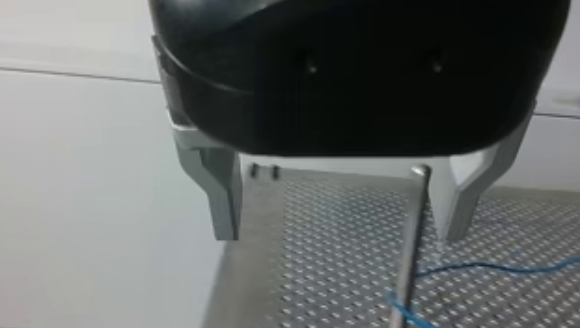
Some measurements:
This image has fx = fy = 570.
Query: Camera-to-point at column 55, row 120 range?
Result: That's 1.26 metres.
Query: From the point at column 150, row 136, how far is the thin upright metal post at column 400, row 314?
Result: About 1.02 metres, straight-line.
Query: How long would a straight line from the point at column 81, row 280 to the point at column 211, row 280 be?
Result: Straight line: 0.32 metres.
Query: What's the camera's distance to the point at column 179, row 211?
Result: Approximately 1.34 metres.
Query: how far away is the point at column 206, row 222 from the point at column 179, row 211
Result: It comes to 0.07 metres.
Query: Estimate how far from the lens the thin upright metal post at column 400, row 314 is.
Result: That's 0.34 metres.
